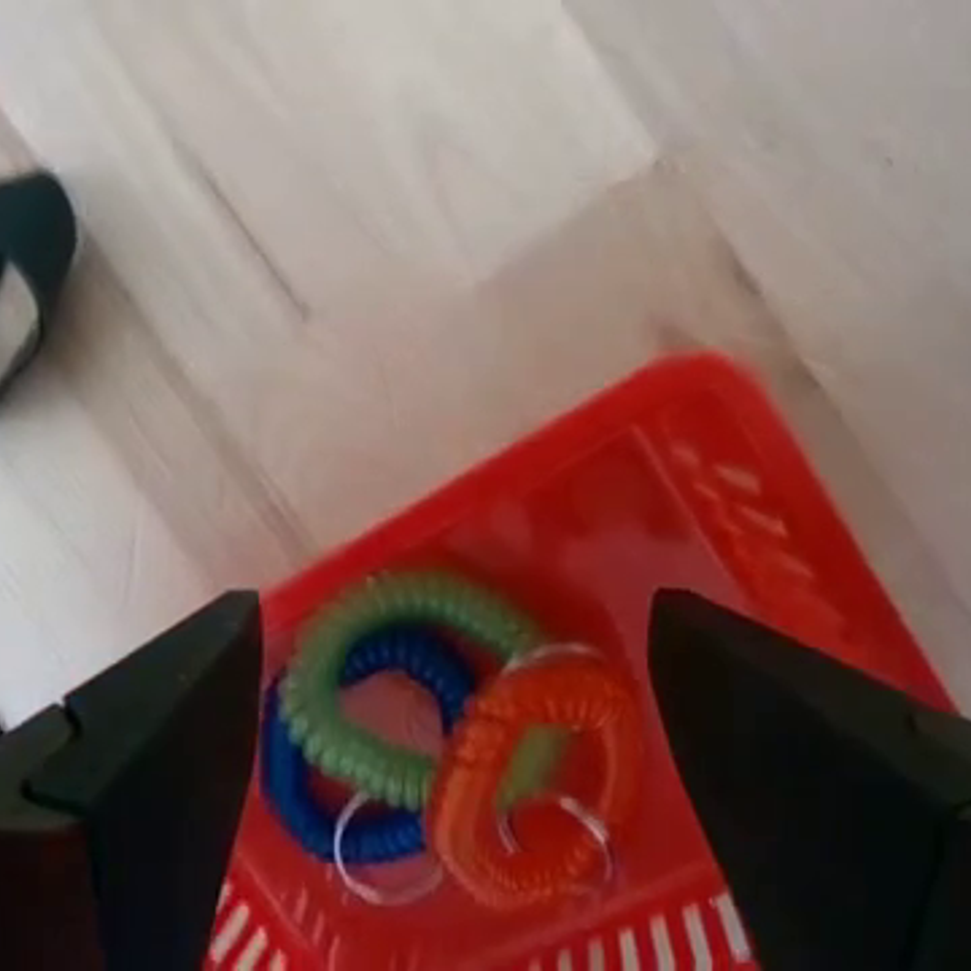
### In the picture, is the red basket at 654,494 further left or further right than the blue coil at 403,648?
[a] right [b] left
a

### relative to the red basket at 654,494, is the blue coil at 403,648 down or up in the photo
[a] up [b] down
b

